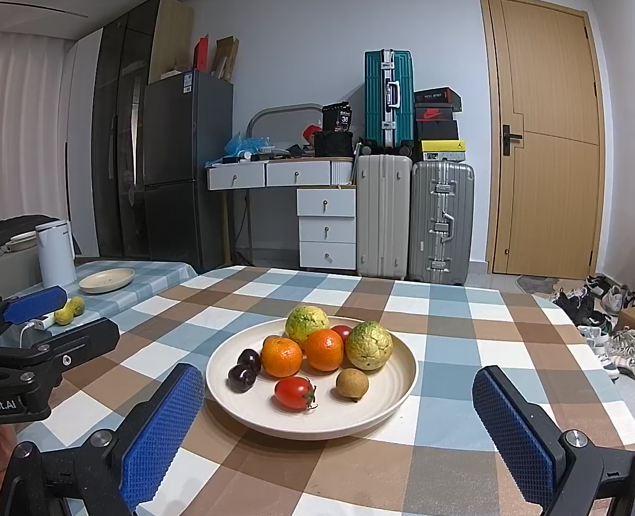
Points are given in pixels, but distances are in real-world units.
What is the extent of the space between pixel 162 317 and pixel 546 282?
306.1cm

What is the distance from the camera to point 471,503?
0.498 ft

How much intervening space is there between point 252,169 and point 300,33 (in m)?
1.34

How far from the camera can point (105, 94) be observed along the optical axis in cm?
229.9

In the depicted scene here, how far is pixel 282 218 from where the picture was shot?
2.68 metres

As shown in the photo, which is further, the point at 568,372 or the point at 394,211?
the point at 394,211

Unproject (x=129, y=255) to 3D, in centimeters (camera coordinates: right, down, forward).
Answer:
(-170.8, -4.3, 261.4)

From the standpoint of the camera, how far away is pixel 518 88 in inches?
85.93

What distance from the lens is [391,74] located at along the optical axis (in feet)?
6.37

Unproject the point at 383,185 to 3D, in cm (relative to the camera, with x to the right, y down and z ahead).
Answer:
(44.6, -50.2, 216.6)

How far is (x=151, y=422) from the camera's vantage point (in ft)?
0.23

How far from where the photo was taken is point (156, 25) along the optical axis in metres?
1.94

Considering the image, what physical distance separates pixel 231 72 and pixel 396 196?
1.73 metres

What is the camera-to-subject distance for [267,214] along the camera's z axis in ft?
8.86

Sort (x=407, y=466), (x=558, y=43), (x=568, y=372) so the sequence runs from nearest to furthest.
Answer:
1. (x=407, y=466)
2. (x=568, y=372)
3. (x=558, y=43)

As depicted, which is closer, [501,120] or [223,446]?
[223,446]

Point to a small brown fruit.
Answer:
(352, 383)

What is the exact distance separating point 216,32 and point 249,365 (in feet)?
10.39

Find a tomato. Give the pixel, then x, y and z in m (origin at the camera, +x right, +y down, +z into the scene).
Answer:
[294, 391], at (-0.020, 0.110, 0.254)

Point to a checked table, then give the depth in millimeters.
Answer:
(429, 336), 393 millimeters
